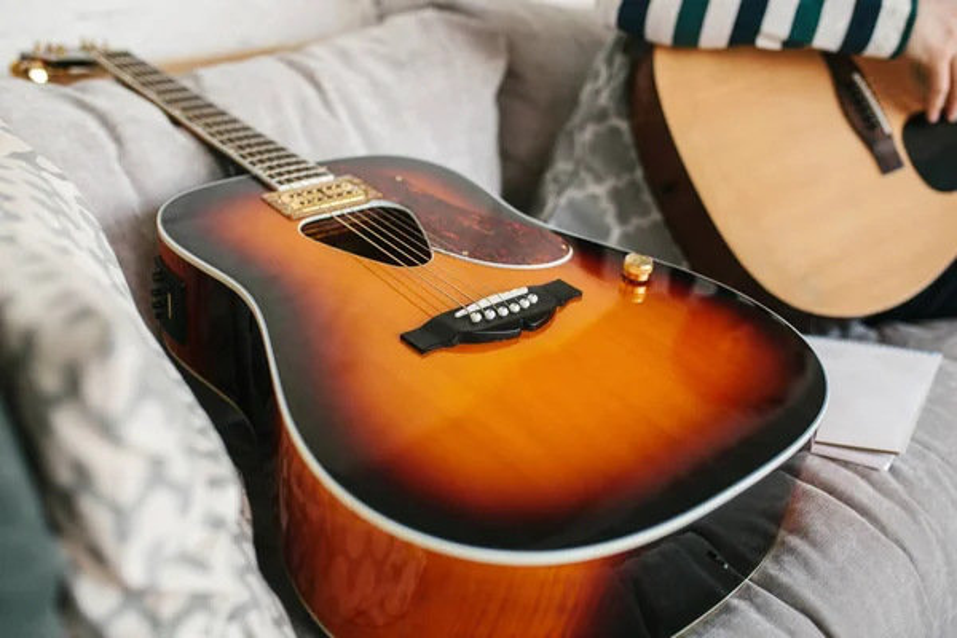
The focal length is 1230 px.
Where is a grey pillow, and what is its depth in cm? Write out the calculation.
Location: (605, 166)
Endpoints: (597, 56), (613, 244)
Size in pixels = √((613 − 597)² + (244 − 56)²) = 189 px
True size ≈ 21.4 cm
Depth = focal length × true size / size in pixels = 1230 × 21.4 / 189 = 139.3 cm
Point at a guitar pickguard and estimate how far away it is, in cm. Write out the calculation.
Location: (456, 212)
Endpoints: (332, 161), (565, 260)
Size in pixels = √((565 − 332)² + (260 − 161)²) = 253 px
True size ≈ 23.9 cm
Depth = focal length × true size / size in pixels = 1230 × 23.9 / 253 = 116.2 cm
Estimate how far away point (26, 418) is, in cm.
74.5
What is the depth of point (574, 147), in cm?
141.6
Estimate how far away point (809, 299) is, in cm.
129.3
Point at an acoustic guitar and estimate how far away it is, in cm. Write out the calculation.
Location: (799, 176)
Endpoints: (634, 93), (956, 252)
Size in pixels = √((956 − 634)² + (252 − 93)²) = 359 px
True size ≈ 38.5 cm
Depth = focal length × true size / size in pixels = 1230 × 38.5 / 359 = 131.9 cm
